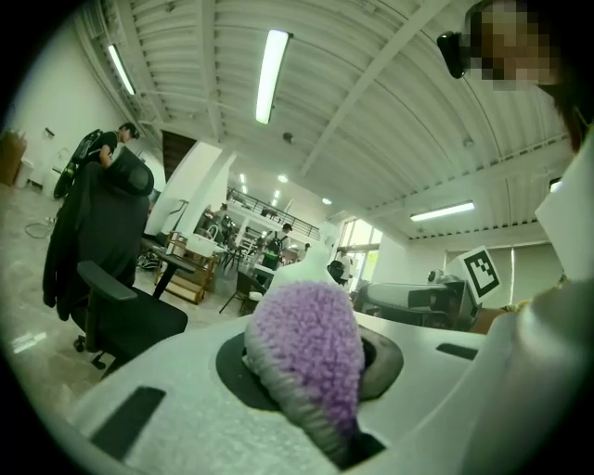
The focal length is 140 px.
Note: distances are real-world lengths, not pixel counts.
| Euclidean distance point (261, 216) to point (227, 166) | 9.6 ft |
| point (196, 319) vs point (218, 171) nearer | point (196, 319) |
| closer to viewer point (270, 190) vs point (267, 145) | point (267, 145) |
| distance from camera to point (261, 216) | 17.8 ft |
